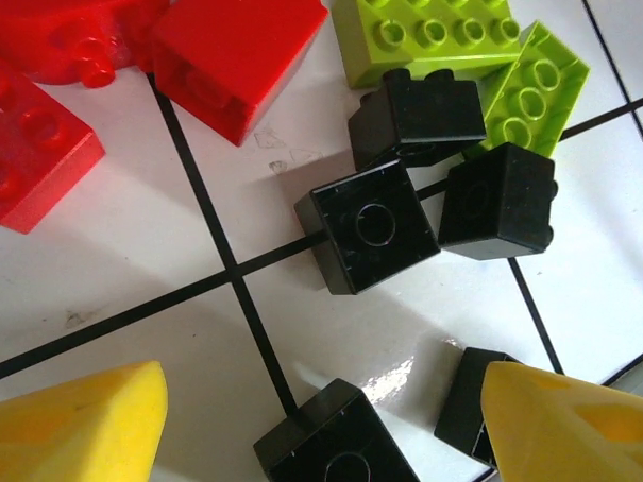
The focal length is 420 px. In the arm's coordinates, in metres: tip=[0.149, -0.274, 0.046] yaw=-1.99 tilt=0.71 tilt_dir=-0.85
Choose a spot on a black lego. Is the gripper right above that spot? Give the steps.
Black lego: pixel (335, 442)
Going straight down, the gripper lands at: (280, 360)
Offset right in the image ≈ 0.008 m
Offset up in the image ≈ -0.018 m
Image right, in the arm's axes = (cos(yaw), sin(yaw)) = (cos(-1.99), sin(-1.99)) = (-0.407, -0.913)
Image up, in the arm's axes = (-sin(yaw), cos(yaw)) = (0.913, -0.407)
Move = offset right × image right + offset up × image up = 0.008 × (-0.407, -0.913) + (-0.018) × (0.913, -0.407) = (-0.020, 0.000) m
Goal = tip + move = (0.149, -0.274) + (-0.020, 0.000) = (0.129, -0.274) m
Length of the move = √((-0.020)² + 0.000²) = 0.02000 m
Lined up (within 0.02 m)? 0.02000 ≥ 0.02, so no
